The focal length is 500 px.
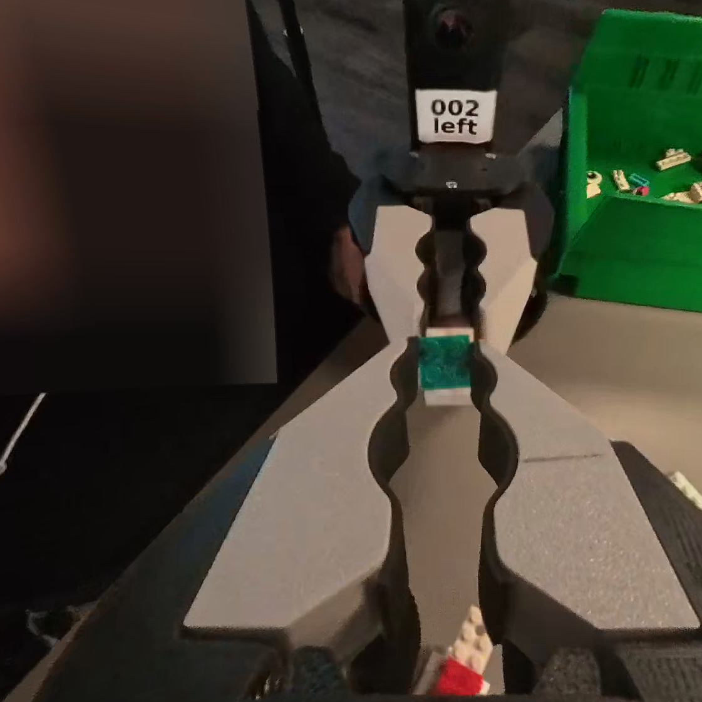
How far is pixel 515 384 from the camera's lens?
0.350 feet

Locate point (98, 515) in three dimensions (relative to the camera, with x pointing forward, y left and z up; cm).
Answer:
(29.4, 12.9, -9.0)

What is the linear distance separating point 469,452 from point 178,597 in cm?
25.5

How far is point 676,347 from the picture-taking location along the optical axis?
319 millimetres

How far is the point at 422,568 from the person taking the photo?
270 mm

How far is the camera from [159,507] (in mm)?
309

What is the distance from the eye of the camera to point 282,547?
7.6 centimetres

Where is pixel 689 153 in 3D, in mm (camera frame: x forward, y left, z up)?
(421, -309, 179)

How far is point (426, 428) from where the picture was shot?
318mm

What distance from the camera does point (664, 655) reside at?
0.170ft

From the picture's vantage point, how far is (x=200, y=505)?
0.284 feet

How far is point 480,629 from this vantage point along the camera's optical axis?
0.212m

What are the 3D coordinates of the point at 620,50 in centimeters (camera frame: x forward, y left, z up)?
(38.6, -21.8, 23.8)
